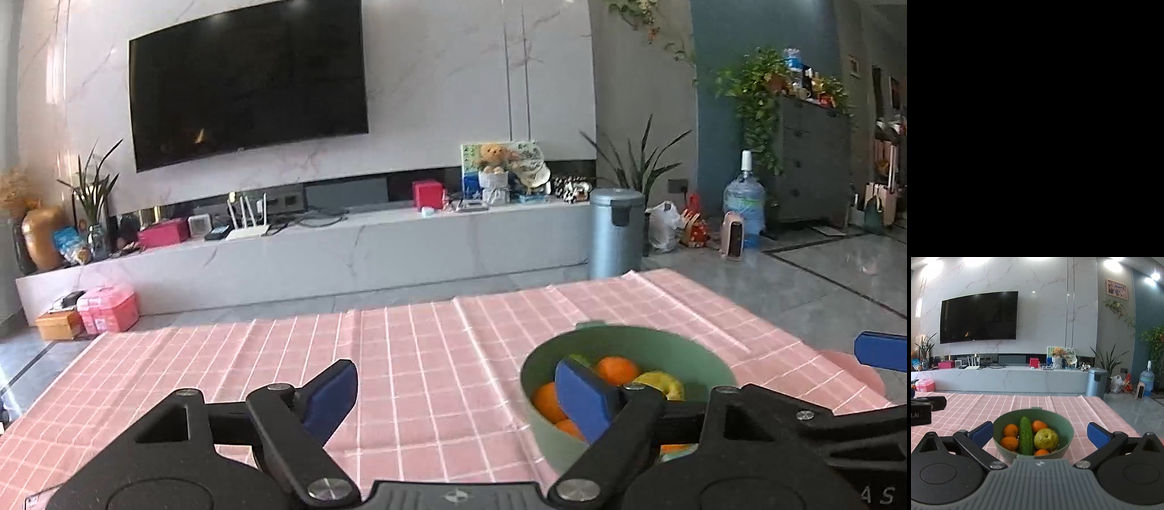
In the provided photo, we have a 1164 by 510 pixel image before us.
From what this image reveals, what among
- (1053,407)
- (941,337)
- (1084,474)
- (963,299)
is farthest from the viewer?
(941,337)

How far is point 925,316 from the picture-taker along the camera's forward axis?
68.55 inches

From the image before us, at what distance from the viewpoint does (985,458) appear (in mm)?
60

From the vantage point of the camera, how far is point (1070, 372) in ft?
6.154

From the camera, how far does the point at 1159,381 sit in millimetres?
1907

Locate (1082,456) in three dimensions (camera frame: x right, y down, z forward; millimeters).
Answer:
(117, 189, 333)

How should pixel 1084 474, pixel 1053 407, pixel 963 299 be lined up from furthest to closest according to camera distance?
pixel 963 299
pixel 1053 407
pixel 1084 474

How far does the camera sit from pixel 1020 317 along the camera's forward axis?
6.153 feet

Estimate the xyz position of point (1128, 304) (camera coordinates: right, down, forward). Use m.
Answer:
(1.510, -1.339, 1.845)

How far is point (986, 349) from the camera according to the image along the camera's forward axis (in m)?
1.996

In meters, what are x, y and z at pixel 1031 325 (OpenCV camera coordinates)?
(-0.088, -0.807, 1.917)

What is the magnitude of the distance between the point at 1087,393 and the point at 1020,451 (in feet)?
5.101

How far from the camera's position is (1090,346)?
6.702ft

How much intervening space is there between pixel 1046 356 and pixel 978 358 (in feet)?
3.260

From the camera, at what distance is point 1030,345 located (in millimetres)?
2005

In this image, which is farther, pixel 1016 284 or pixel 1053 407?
pixel 1016 284

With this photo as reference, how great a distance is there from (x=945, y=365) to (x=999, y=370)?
946 millimetres

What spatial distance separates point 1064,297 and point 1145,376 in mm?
1744

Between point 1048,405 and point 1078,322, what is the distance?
1.720 meters

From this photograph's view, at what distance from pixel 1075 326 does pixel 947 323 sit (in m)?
1.905

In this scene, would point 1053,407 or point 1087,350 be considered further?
point 1087,350

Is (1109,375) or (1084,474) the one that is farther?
(1109,375)

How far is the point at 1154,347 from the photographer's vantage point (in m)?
1.876
